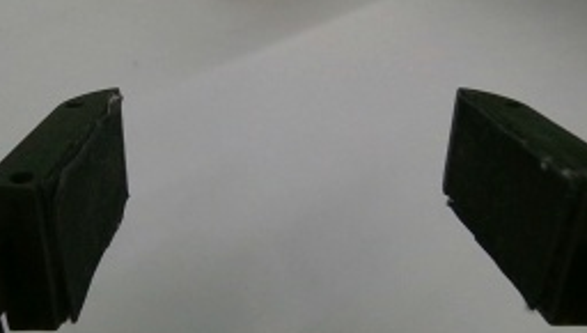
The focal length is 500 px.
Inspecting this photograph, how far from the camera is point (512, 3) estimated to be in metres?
0.296

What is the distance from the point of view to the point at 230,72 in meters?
0.231

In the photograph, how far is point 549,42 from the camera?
0.909ft

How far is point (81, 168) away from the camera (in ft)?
0.257

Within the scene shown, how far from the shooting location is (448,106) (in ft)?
0.774

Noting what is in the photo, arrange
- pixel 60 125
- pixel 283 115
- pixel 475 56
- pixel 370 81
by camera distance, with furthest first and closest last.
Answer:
pixel 475 56 → pixel 370 81 → pixel 283 115 → pixel 60 125

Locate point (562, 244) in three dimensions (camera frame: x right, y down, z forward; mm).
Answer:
(41, 12, 80)

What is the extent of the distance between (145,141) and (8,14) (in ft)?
0.373

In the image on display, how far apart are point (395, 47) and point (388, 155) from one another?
0.073 meters

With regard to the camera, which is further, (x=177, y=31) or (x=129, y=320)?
(x=177, y=31)

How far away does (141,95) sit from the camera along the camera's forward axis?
215 millimetres

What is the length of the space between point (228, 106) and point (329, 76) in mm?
53

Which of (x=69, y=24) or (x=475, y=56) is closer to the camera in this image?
(x=69, y=24)

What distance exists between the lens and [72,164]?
75 mm

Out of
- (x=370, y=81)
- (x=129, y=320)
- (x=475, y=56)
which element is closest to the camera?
(x=129, y=320)

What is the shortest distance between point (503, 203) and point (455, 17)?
0.704 feet

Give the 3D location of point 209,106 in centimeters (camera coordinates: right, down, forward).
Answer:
(-3.7, -2.7, 21.7)

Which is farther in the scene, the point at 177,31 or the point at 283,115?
the point at 177,31

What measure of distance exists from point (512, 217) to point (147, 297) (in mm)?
118

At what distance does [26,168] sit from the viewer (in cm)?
7.1

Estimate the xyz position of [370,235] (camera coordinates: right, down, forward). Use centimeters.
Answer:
(2.8, 2.5, 18.9)

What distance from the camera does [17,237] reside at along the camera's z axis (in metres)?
0.069
